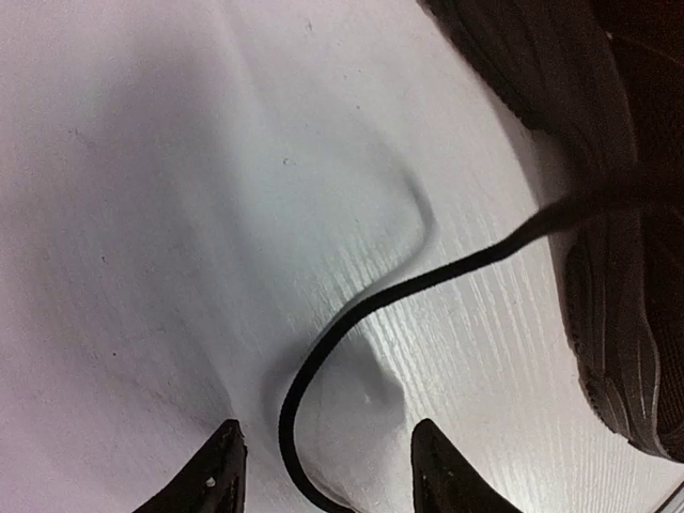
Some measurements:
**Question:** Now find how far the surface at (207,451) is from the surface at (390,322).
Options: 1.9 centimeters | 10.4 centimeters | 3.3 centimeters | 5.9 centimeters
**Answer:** 5.9 centimeters

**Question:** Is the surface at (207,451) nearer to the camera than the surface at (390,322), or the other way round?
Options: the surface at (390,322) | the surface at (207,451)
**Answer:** the surface at (207,451)

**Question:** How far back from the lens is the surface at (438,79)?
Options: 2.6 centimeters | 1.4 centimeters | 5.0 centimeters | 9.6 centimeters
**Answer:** 9.6 centimeters

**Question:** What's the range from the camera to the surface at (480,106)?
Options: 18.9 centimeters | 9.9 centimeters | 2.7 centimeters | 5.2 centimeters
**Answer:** 9.9 centimeters

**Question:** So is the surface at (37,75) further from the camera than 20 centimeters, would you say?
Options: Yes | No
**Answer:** No

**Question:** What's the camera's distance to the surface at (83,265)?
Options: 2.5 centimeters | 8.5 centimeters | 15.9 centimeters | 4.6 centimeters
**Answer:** 8.5 centimeters

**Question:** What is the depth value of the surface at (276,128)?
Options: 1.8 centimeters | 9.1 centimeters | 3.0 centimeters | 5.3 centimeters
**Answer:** 9.1 centimeters

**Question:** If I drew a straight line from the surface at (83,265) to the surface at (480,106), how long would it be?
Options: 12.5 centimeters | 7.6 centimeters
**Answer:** 12.5 centimeters

